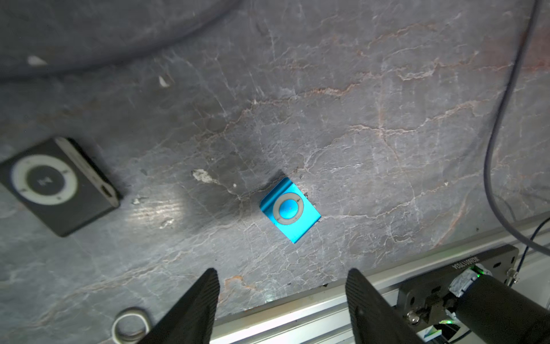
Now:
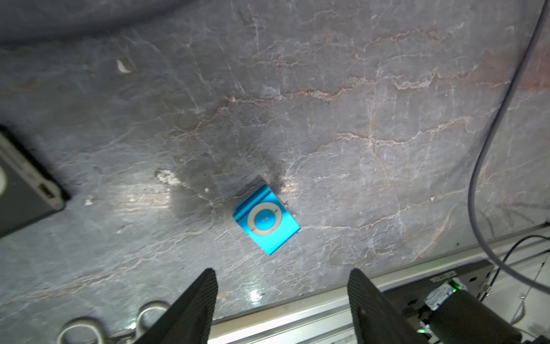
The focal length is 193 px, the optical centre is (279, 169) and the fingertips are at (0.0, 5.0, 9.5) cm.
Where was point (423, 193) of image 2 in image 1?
[437, 178]
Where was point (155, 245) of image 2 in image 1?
[192, 238]
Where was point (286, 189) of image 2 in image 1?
[305, 181]
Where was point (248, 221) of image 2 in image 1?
[273, 211]
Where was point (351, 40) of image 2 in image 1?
[355, 40]
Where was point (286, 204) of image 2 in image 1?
[306, 195]
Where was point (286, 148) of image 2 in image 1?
[303, 142]
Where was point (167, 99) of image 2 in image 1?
[199, 106]
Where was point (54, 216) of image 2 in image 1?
[109, 214]
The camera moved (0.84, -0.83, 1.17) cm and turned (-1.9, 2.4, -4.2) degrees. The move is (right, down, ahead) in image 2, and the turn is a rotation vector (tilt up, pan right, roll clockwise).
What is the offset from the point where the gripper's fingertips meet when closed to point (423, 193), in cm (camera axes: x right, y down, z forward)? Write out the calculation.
Match in image 1: (437, 178)
Lens distortion: small, but non-square pixels can throw off triangulation
Depth by eye ≈ 18.8 cm
Right of the camera ≈ 14.1 cm
Down from the camera ≈ 2.1 cm
From the fingertips = (right, down, depth) − fingertips = (14.1, 2.1, 18.8) − (0.0, 5.0, 9.5) = (14.1, -2.9, 9.3) cm
Between the fingers? no
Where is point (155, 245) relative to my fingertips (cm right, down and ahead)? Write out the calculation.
Match in image 1: (192, 238)
Lens distortion: small
Corrected for the turn = (192, 238) rotated by (1.9, -2.4, 4.2) degrees = (178, 225)
Disparity in x = 178 − 155 = 23 px
Pixels from centre = 178 − 279 = -101 px
Depth = (focal length × move right − pixels from centre × move ahead) ÷ disparity = (193 × 0.84 − (-101) × 1.17) ÷ 23 = (162.12 − (-118.17)) ÷ 23 = 280.29 ÷ 23 = 12.2 cm
Right of the camera ≈ -7.9 cm
Down from the camera ≈ 4.5 cm
From the fingertips = (right, down, depth) − fingertips = (-7.9, 4.5, 12.2) − (0.0, 5.0, 9.5) = (-7.9, -0.5, 2.7) cm
Between the fingers? no
